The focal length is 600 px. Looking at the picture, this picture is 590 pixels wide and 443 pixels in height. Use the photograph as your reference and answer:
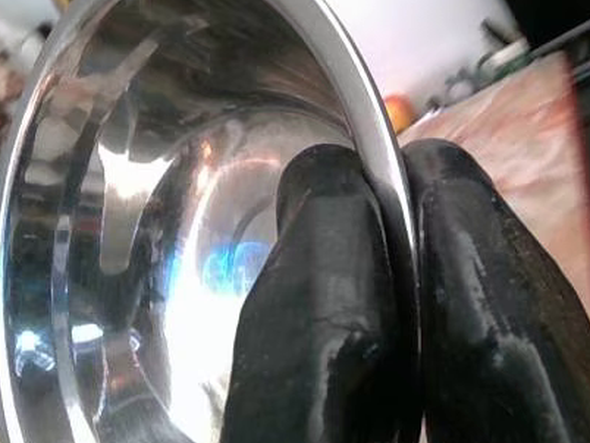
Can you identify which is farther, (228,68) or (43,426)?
(43,426)

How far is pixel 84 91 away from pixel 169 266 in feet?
0.177

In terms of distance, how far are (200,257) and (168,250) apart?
0.038ft

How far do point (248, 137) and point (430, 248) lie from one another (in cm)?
9.4

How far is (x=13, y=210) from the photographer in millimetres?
177

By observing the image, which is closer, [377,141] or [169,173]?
[377,141]

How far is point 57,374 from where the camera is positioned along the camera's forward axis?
0.584 feet

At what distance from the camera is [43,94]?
162mm

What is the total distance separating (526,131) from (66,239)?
0.542 m

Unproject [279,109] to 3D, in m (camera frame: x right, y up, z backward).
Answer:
(-0.004, 0.027, -0.141)

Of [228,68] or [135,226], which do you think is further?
[135,226]

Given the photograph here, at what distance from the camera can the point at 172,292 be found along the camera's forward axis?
0.175 metres

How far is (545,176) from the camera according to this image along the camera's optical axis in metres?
0.497

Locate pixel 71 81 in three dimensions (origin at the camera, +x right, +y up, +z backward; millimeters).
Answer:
(-59, 37, -160)

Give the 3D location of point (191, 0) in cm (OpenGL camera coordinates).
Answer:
(-2.1, 4.6, -12.2)

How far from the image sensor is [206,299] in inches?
6.65

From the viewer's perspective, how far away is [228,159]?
0.159m

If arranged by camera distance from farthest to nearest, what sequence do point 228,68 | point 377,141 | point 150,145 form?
point 150,145 → point 228,68 → point 377,141

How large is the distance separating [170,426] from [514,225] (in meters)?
0.129

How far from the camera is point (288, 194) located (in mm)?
79

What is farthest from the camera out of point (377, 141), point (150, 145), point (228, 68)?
point (150, 145)

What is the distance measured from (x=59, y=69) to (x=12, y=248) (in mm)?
58

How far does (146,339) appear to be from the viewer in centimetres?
17.7
